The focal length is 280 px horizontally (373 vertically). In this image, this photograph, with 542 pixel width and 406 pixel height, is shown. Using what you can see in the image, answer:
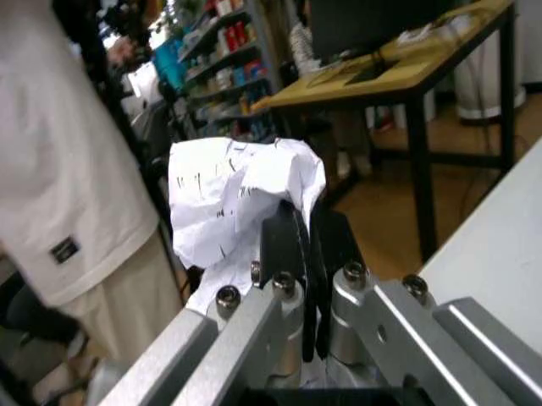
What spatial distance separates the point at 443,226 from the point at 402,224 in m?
0.206

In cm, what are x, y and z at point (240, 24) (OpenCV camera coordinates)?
(-25.6, -121.8, 246.7)

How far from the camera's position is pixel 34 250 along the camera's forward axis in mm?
601

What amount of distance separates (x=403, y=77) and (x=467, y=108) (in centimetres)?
146.8

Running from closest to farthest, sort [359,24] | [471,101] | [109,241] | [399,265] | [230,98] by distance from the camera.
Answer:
1. [109,241]
2. [359,24]
3. [399,265]
4. [471,101]
5. [230,98]

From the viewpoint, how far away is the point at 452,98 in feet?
7.983

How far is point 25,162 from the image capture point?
1.863 feet

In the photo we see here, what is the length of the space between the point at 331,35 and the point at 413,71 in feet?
1.410

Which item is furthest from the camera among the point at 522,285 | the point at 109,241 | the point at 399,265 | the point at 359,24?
the point at 399,265

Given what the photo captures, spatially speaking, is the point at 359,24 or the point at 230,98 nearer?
the point at 359,24

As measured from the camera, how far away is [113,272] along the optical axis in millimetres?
651

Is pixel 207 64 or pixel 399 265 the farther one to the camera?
pixel 207 64

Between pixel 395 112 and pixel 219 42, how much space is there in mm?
1717

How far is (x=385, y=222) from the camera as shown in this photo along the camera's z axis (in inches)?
65.23

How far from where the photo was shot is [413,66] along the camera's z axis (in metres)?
0.967

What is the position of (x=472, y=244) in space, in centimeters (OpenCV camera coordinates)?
(22.0, 3.3, 29.2)

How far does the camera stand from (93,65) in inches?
26.59

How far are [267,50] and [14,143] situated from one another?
2.136 meters

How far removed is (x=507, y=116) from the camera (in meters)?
1.335

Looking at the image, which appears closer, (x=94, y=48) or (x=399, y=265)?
(x=94, y=48)

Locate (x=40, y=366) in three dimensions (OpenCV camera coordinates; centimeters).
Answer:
(-196.6, 105.1, 233.3)

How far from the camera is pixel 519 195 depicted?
1.032 feet
